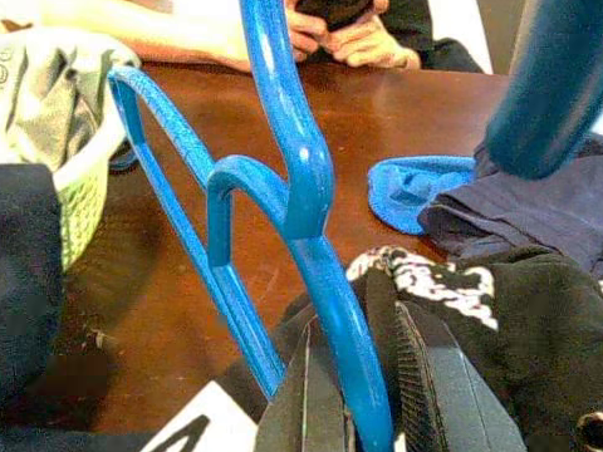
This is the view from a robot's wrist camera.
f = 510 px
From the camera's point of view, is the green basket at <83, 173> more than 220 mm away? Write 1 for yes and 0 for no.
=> 1
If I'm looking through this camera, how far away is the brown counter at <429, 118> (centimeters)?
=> 49.1 cm or so.
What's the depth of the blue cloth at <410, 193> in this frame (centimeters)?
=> The depth is 37.9 cm.
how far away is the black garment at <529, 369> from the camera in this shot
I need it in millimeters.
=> Roughly 156 mm from the viewpoint.
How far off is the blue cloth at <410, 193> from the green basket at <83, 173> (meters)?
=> approx 0.221 m
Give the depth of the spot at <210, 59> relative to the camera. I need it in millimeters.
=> It's roughly 582 mm from the lens.
